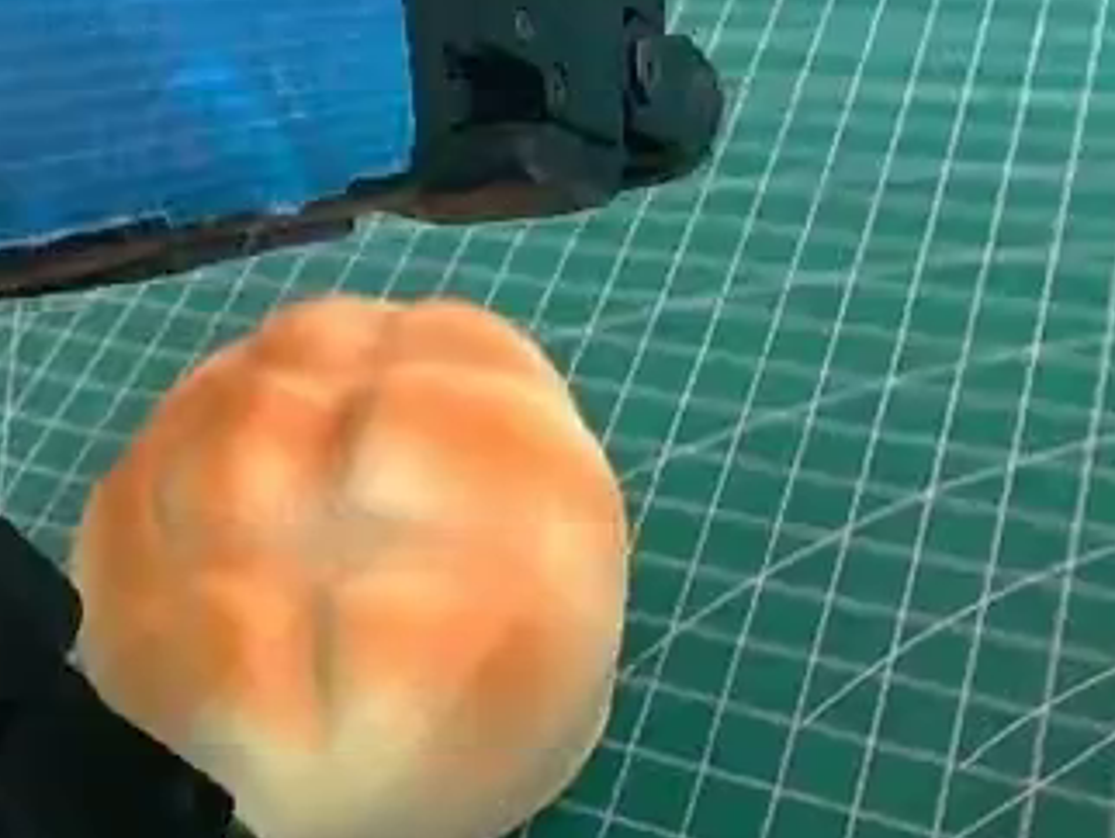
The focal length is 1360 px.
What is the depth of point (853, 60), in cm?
24.8
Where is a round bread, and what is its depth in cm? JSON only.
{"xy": [354, 580], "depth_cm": 15.1}
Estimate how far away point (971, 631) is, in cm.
17.7
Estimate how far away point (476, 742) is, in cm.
15.2
